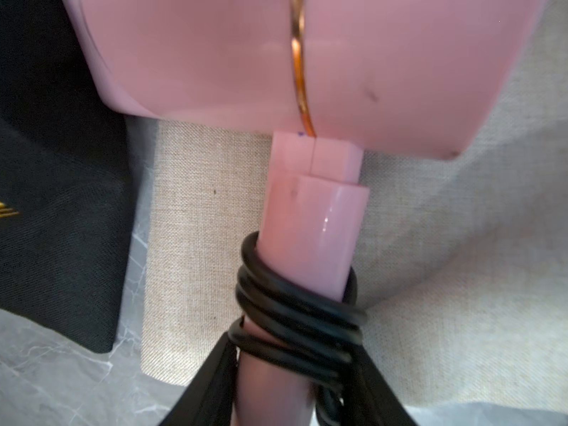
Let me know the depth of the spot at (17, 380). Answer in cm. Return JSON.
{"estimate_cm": 15.4}

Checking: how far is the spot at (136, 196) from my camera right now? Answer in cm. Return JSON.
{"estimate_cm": 13.5}

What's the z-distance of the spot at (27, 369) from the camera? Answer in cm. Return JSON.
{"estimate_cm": 15.2}

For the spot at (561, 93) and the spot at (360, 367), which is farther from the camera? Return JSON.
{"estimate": "spot at (561, 93)"}

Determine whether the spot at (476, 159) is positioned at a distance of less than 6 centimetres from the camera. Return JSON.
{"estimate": false}

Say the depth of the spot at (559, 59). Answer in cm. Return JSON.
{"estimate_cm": 9.5}

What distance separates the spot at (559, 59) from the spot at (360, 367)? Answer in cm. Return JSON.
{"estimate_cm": 13.9}

